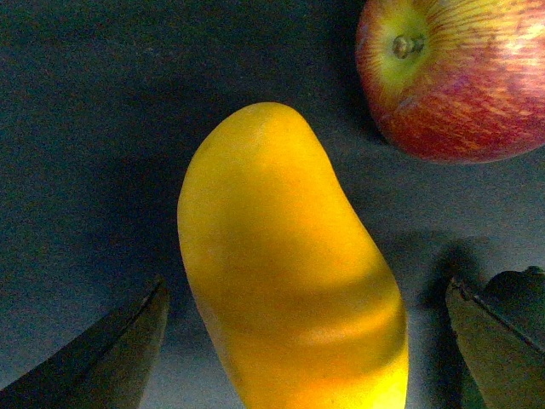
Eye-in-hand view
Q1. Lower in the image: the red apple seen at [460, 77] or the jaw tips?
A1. The jaw tips.

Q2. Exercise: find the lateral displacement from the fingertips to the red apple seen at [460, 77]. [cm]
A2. 3.9 cm right.

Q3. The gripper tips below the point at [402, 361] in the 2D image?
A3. No.

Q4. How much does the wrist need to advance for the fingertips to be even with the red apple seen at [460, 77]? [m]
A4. Approximately 0.014 m.

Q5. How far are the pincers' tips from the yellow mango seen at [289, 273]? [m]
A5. Approximately 0.017 m.

